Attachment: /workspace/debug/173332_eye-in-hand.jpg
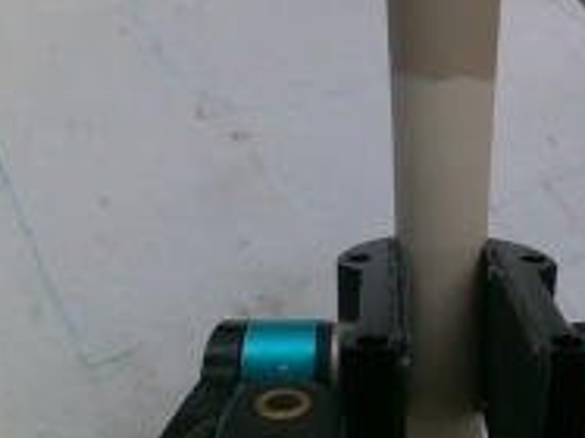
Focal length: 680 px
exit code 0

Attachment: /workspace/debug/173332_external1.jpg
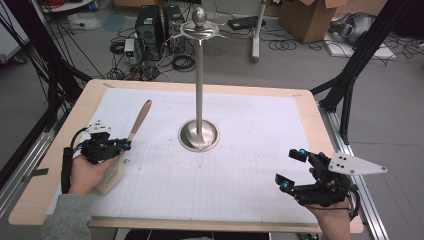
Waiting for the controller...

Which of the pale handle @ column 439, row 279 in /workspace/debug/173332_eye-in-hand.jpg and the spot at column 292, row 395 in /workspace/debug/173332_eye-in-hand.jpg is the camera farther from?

the pale handle @ column 439, row 279 in /workspace/debug/173332_eye-in-hand.jpg

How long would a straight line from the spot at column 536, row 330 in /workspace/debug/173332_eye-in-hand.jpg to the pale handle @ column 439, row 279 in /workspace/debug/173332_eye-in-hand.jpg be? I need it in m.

0.020 meters

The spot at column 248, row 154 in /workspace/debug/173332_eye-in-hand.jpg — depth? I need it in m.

0.193 meters

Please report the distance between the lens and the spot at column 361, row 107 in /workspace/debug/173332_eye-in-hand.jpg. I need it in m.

0.204 meters

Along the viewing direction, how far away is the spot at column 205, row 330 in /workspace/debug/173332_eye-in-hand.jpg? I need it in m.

0.162 meters

